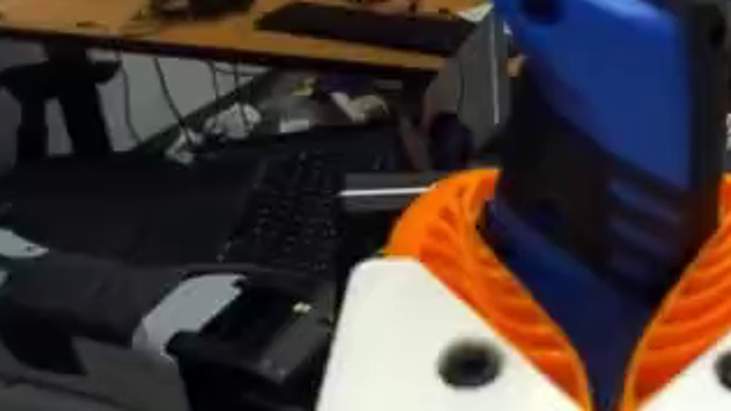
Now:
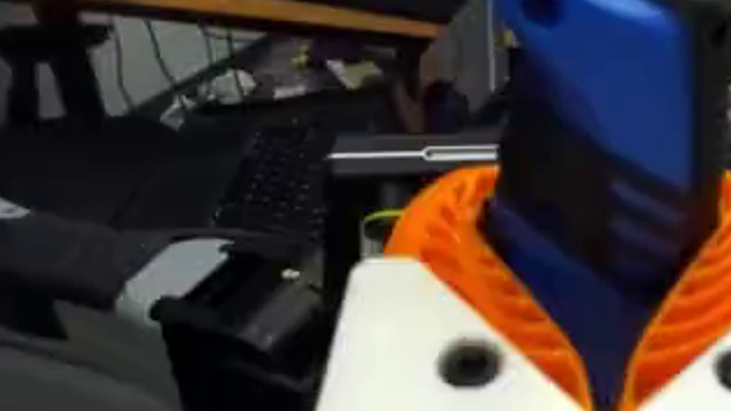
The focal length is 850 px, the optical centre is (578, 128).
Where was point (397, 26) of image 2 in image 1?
[402, 59]
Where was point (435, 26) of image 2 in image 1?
[439, 58]
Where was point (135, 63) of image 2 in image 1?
[143, 100]
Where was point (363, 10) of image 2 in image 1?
[367, 44]
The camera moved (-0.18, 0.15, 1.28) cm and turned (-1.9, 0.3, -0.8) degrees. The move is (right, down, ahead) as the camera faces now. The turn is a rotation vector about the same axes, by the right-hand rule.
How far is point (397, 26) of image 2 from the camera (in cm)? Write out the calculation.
Same point in image 1: (402, 59)
Lens distortion: small
Without the rotation = (402, 59) rotated by (1.9, -0.3, 0.8) degrees = (398, 28)
Disparity in y = 28 - 26 = 2 px, too small to triangulate
Depth ~ 137.3 cm
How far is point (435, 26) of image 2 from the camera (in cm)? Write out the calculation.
Same point in image 1: (439, 58)
Lens distortion: small
Without the rotation = (439, 58) rotated by (1.9, -0.3, 0.8) degrees = (435, 27)
Disparity in y = 27 - 26 = 1 px, too small to triangulate
Depth ~ 137.4 cm
